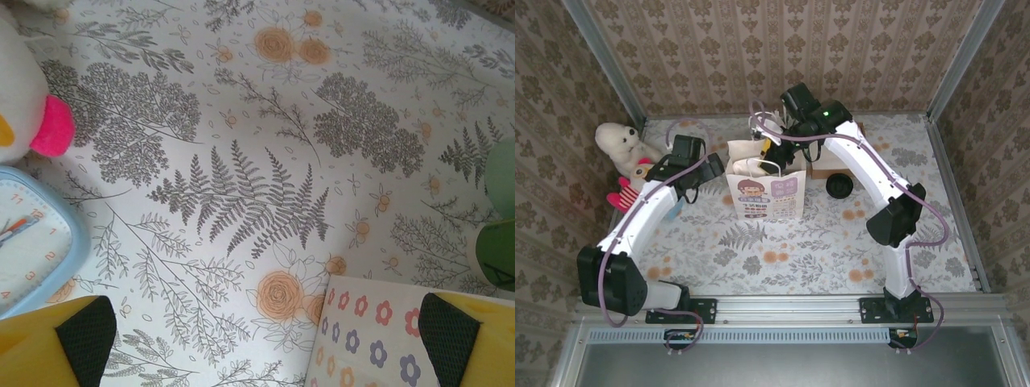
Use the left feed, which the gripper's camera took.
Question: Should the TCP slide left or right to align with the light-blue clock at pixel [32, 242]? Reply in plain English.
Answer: To bring the tool in line with the light-blue clock at pixel [32, 242], nudge it left.

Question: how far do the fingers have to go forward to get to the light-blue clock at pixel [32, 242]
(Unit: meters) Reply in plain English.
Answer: For the fingertips to be even with the light-blue clock at pixel [32, 242], the arm must advance 0.101 m.

